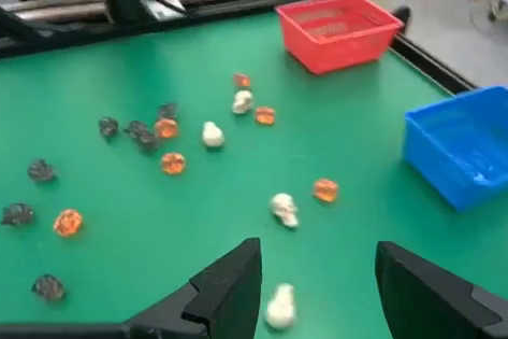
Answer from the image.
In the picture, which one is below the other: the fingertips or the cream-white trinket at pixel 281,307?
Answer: The cream-white trinket at pixel 281,307.
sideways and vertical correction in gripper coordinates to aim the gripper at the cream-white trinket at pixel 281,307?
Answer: 0.6 inches left, then 4.4 inches down.
